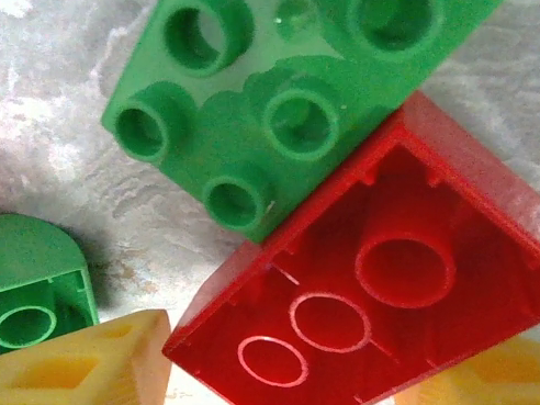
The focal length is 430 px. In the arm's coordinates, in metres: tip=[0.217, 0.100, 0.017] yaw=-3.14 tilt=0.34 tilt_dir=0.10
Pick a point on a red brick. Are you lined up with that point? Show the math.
Red brick: at (383, 287)
Spot straight below the gripper: (279, 328)
Error right in the image ≈ 0.021 m
Error up in the image ≈ 0.035 m
Image right, in the arm's axes = (cos(yaw), sin(yaw)) = (cos(-3.14), sin(-3.14)) = (-1.000, -0.002)
Image up, in the arm's axes = (-sin(yaw), cos(yaw)) = (0.002, -1.000)
Move = error right · image right + error up · image up = 0.021 · (-1.000, -0.002) + 0.035 · (0.002, -1.000) = (-0.021, -0.035) m
Target = tip + move = (0.217, 0.100) + (-0.021, -0.035) = (0.196, 0.065) m
Length of the move = √((-0.021)² + (-0.035)²) = 0.041 m
Lined up (within 0.02 m)? 0.041 ≥ 0.02, so no
